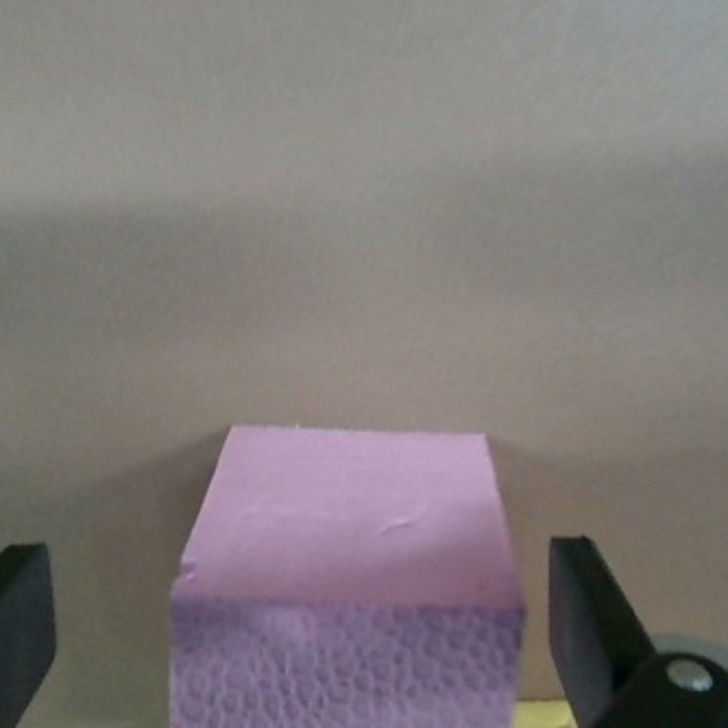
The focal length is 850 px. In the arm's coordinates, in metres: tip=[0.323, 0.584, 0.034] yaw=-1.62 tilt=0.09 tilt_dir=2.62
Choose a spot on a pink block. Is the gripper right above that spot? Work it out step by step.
Pink block: at (345, 569)
Spot straight below the gripper: (304, 550)
Offset right in the picture ≈ 0.009 m
Offset up in the picture ≈ 0.006 m (as if seen from straight overhead; perspective puts the point's pixel below the landing spot)
Picture right, in the arm's axes = (cos(yaw), sin(yaw)) = (cos(-1.62), sin(-1.62)) = (-0.049, -0.999)
Picture up, in the arm's axes = (-sin(yaw), cos(yaw)) = (0.999, -0.049)
Move = offset right × picture right + offset up × picture up = 0.009 × (-0.049, -0.999) + 0.006 × (0.999, -0.049) = (0.006, -0.009) m
Target = tip + move = (0.323, 0.584) + (0.006, -0.009) = (0.329, 0.575) m
Distance to move = √(0.006² + (-0.009)²) = 0.011 m
Lined up (within 0.02 m)? 0.011 < 0.02, so yes
